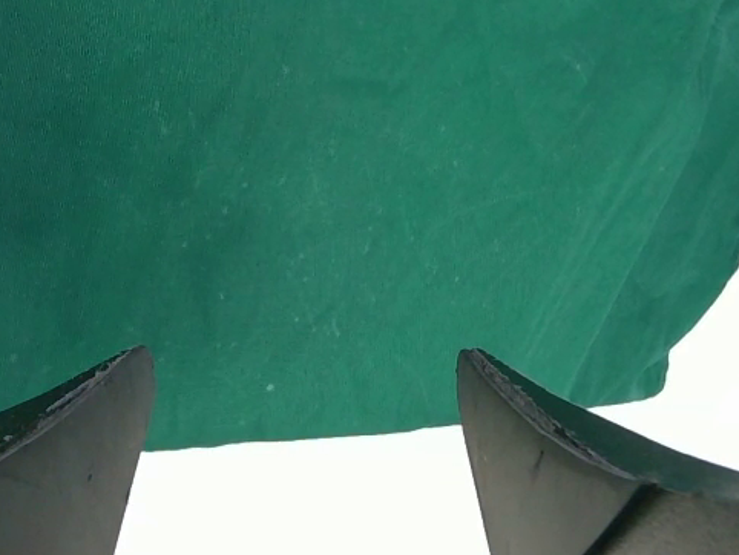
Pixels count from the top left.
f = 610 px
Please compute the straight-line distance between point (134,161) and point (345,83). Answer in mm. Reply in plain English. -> The 3D distance between point (134,161) and point (345,83) comes to 82 millimeters.
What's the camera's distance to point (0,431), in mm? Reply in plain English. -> The distance between the camera and point (0,431) comes out to 87 millimeters.
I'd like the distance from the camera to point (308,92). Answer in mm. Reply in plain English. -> The depth at point (308,92) is 211 millimeters.
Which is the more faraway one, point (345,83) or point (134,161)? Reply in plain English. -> For point (345,83) versus point (134,161), the deeper object is point (345,83).
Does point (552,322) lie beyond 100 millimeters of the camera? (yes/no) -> yes
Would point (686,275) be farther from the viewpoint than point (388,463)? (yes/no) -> yes
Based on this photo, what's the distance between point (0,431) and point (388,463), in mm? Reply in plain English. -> Point (0,431) and point (388,463) sit about 293 millimeters from each other.
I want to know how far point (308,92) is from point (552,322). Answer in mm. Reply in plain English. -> The direct distance between point (308,92) and point (552,322) works out to 207 millimeters.
